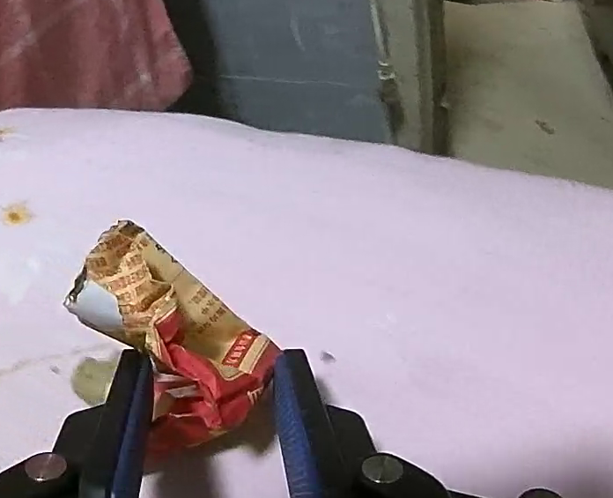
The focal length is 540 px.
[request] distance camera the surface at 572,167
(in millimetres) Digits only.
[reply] 858
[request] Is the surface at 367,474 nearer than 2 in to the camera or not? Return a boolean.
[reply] False
